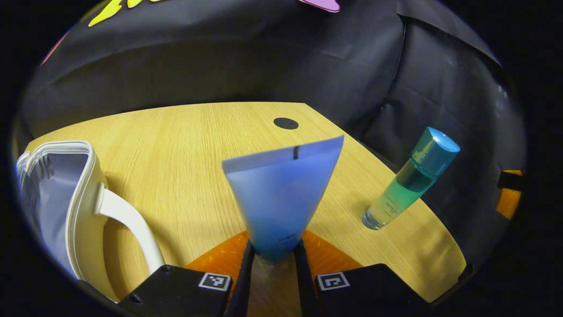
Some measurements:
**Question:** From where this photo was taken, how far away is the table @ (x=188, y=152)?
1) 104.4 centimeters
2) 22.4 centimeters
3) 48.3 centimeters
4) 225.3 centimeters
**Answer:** 2)

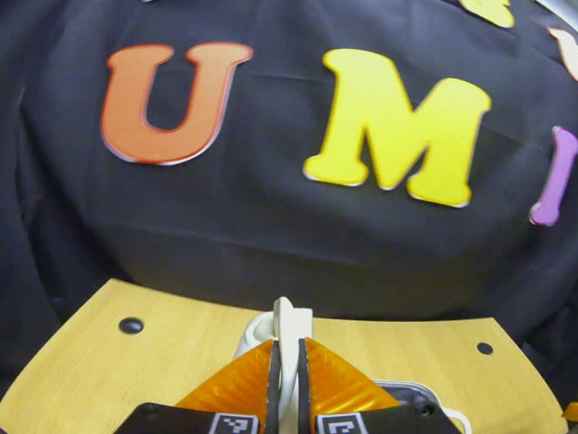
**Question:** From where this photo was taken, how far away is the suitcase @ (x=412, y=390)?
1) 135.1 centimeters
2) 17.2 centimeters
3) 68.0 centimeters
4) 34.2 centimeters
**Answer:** 4)

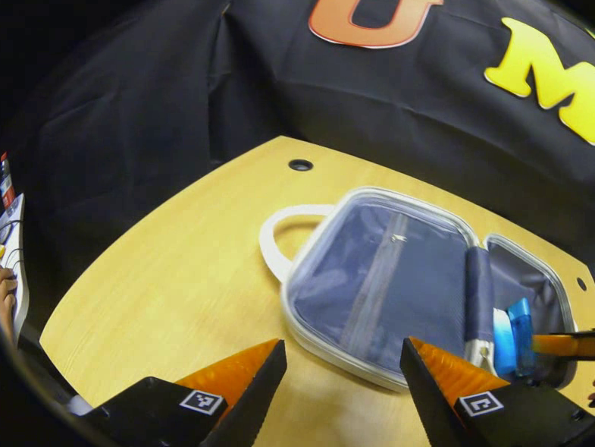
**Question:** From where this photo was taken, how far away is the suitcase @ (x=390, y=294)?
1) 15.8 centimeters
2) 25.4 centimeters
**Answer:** 2)

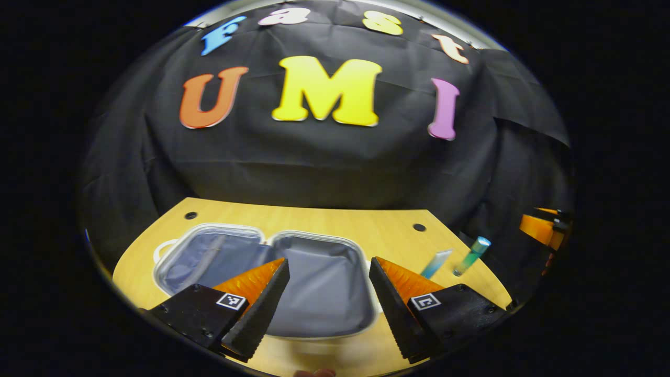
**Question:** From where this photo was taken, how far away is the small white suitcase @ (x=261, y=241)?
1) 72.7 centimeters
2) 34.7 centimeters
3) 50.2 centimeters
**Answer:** 2)

